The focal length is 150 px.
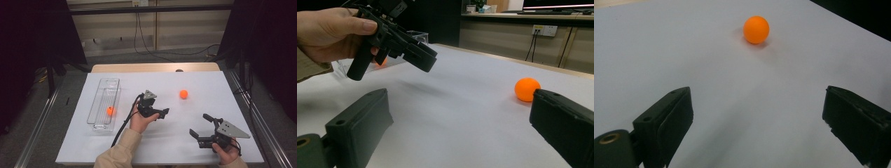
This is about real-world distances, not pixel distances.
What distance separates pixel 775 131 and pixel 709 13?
0.23 m

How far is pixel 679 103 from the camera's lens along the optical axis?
77 millimetres

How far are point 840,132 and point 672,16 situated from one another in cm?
27.0

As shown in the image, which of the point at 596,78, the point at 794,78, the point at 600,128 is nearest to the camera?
the point at 600,128

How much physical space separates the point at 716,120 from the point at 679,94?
8.1cm

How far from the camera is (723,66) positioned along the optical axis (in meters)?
0.20

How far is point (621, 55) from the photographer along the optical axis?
0.18 metres

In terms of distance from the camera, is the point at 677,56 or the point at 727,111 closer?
the point at 727,111

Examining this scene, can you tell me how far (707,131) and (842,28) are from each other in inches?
14.12

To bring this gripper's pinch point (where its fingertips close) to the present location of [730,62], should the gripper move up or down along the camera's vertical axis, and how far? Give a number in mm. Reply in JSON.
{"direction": "up", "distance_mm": 37}

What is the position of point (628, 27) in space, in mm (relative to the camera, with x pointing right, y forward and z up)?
(-161, 212, 80)

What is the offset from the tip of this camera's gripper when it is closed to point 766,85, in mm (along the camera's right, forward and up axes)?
(21, 81, 5)

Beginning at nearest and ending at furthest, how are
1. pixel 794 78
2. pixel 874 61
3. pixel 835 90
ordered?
pixel 835 90
pixel 794 78
pixel 874 61

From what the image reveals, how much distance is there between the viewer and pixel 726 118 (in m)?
0.16

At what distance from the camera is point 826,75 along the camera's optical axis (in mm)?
228

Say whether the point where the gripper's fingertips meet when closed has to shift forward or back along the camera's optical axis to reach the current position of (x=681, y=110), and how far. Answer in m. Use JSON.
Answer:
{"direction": "back", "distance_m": 0.034}

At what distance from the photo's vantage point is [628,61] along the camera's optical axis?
0.18 meters

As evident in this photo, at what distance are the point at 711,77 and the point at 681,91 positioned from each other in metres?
0.10

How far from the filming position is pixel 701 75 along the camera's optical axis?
0.18 meters

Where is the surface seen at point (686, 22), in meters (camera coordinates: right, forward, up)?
(-0.091, 0.244, 0.100)

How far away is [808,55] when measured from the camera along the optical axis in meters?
0.25

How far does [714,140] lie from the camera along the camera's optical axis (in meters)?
0.14

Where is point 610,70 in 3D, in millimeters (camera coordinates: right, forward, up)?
(-146, 167, 15)

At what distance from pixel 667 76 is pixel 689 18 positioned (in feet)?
0.41

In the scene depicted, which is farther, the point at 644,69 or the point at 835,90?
the point at 644,69

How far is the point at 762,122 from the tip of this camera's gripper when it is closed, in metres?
0.06
